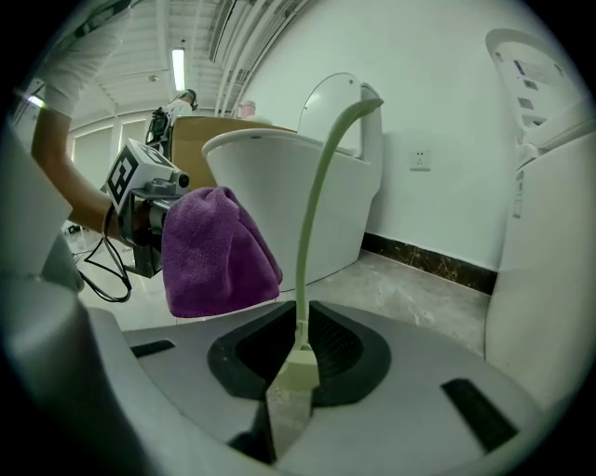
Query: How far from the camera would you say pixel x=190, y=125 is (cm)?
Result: 42.0cm
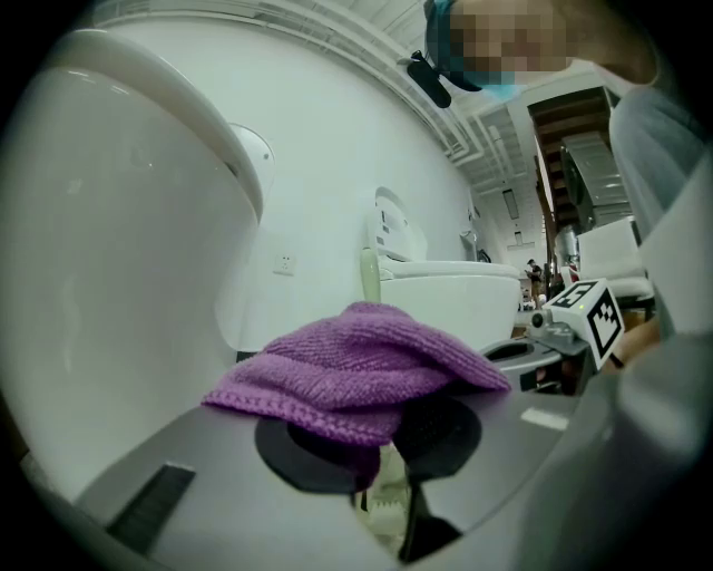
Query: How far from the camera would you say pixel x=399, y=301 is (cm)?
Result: 56.8cm
